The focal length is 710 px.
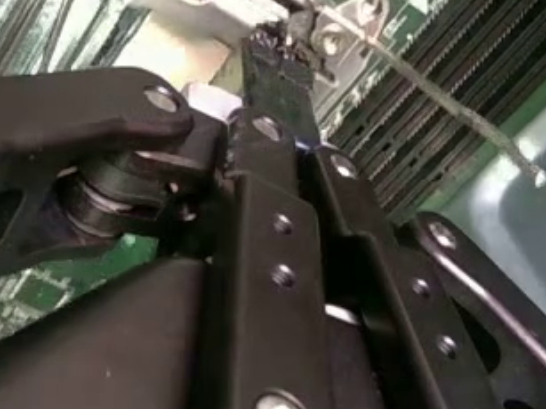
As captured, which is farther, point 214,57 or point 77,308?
point 214,57

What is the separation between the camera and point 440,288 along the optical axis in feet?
0.334

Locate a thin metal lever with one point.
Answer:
(452,104)

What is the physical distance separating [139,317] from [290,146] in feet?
0.179

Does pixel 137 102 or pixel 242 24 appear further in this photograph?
pixel 242 24

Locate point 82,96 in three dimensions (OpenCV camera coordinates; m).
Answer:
(-0.028, -0.016, 0.100)

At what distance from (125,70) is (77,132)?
0.025 meters

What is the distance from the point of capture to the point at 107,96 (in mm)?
104

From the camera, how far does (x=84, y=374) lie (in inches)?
2.65

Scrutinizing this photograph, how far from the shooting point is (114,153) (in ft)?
0.345

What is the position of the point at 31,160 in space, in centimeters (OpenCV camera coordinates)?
(-3.1, -0.6, 8.9)

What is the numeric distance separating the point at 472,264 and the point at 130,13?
104 millimetres

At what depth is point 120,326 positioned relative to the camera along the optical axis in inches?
2.95

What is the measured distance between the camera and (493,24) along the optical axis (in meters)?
0.186

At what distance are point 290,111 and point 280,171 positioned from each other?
0.031m

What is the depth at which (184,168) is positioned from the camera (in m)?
0.112

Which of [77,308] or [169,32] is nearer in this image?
[77,308]

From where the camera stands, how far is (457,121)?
206 mm
